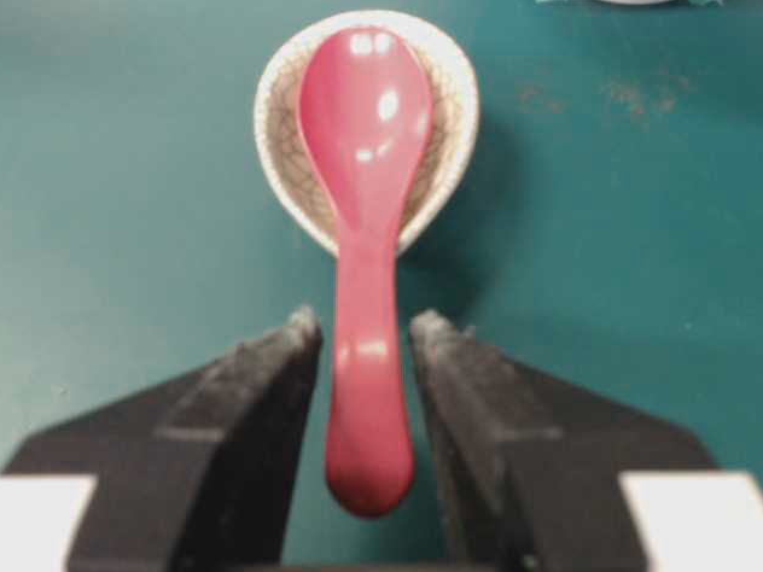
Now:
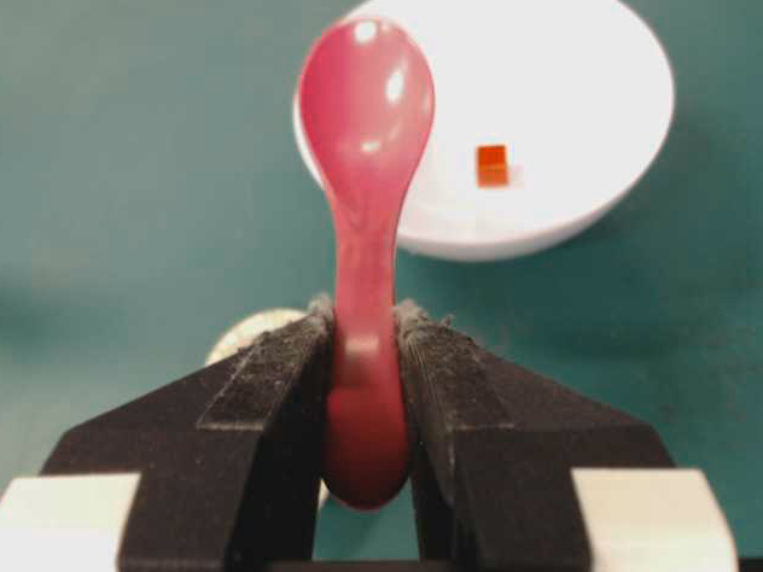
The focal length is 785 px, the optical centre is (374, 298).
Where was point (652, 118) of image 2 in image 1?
out of view
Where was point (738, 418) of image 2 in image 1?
out of view
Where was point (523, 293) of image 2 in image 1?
[695, 49]
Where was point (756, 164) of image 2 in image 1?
out of view
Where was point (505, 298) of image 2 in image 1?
[671, 52]
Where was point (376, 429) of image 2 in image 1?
moved
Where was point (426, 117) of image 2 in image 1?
moved
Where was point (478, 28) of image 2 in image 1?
out of view
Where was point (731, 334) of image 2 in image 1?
out of view
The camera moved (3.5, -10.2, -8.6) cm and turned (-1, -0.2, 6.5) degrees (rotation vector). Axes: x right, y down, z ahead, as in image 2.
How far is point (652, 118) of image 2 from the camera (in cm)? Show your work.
Match in image 1: out of view, so can't triangulate
Estimated depth ≈ 31.9 cm
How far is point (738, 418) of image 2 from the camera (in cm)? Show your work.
Match in image 1: out of view, so can't triangulate
Estimated depth ≈ 31.7 cm
